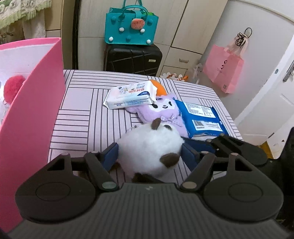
Which one is farther, camera-wise: the white plush at <150, 149> or the spot at pixel <173, 104>?
the spot at pixel <173, 104>
how far away is the spot at pixel <134, 150> from the camera in this shot
(in centimetres)
approx. 13.9 centimetres
In terms of distance to the camera, which is greater: the spot at pixel <184, 220> or the spot at pixel <158, 148>?
the spot at pixel <158, 148>
What's the depth of the spot at pixel <81, 48> in this frame in centimetres?
approx. 80.8 centimetres
Estimate how far the spot at pixel <134, 150> lies from the spot at pixel <95, 88> in the physical scene. (in centimetres)
approx. 17.7 centimetres
